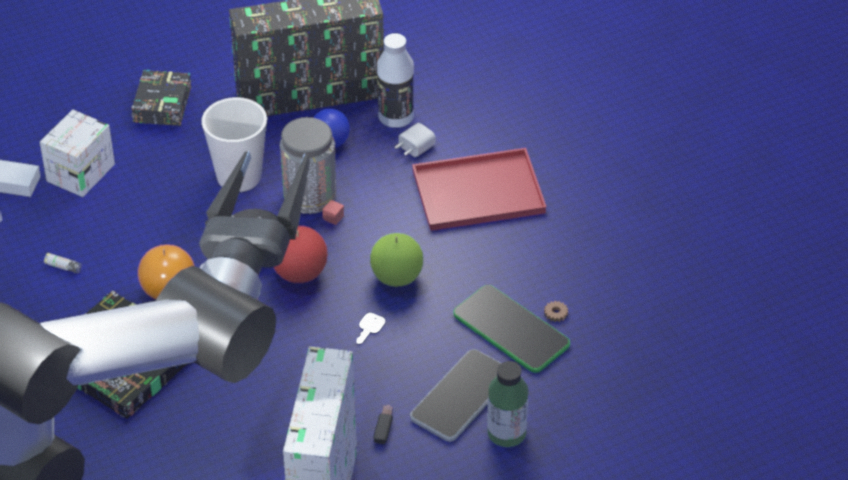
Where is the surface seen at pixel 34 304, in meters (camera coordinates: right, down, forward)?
(-0.525, 0.087, 2.955)

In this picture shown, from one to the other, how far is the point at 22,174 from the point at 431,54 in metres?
0.64

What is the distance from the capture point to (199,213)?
10.085 feet

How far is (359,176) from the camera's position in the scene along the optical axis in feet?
10.25

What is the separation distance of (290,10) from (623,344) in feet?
2.26

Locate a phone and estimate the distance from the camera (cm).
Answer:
[511, 328], 291.2 cm

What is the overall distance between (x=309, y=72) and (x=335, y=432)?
2.526ft

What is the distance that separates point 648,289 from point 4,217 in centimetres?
90.2

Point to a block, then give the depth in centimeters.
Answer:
(333, 212), 304.5 centimeters

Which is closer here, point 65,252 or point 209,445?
point 209,445

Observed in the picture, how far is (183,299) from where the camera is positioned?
8.218 feet

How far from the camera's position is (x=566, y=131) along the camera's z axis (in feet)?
10.46

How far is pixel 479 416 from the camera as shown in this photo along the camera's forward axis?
9.248 ft

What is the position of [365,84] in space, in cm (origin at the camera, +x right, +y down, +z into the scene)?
(-8.6, -22.8, 321.1)

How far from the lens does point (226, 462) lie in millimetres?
2768

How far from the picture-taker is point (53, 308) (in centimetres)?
295.0

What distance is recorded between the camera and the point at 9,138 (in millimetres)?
3181

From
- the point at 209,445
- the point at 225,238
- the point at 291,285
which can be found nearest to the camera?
the point at 225,238
